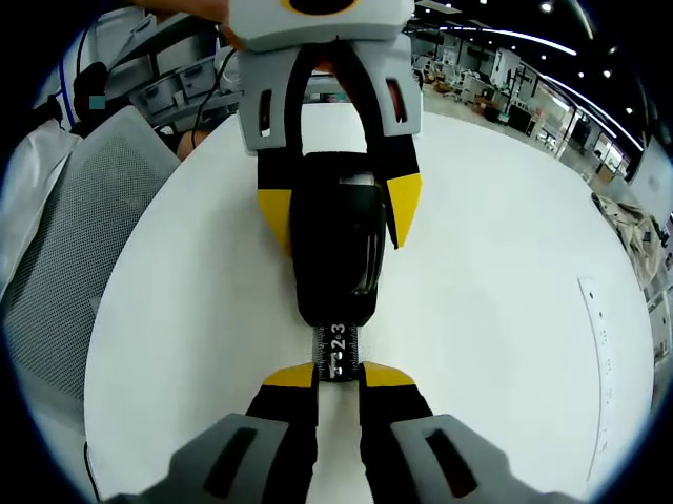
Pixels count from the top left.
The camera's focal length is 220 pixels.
the black tape measure width:
2.4cm
